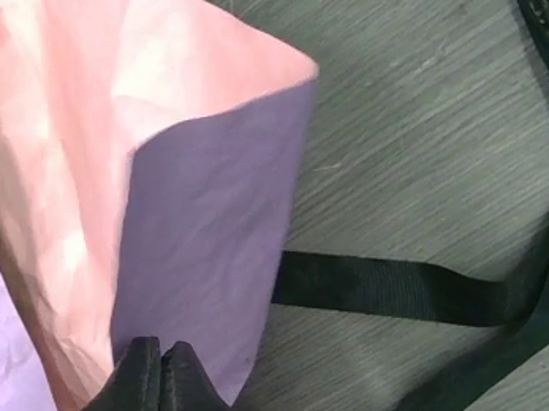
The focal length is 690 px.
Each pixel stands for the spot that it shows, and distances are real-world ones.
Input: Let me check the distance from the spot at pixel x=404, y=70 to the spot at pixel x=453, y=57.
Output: Around 2.0 centimeters, point to point.
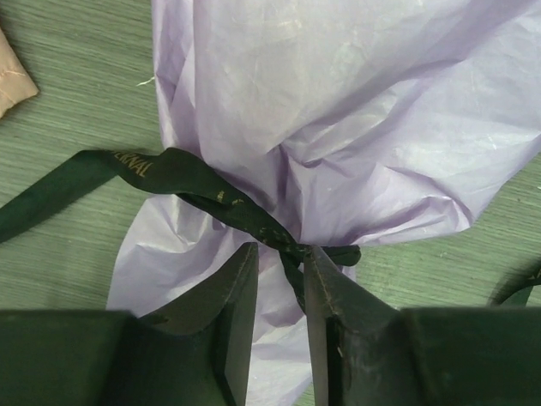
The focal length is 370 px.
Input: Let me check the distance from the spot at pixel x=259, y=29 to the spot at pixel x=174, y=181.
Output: Around 7.8 centimeters, point to point.
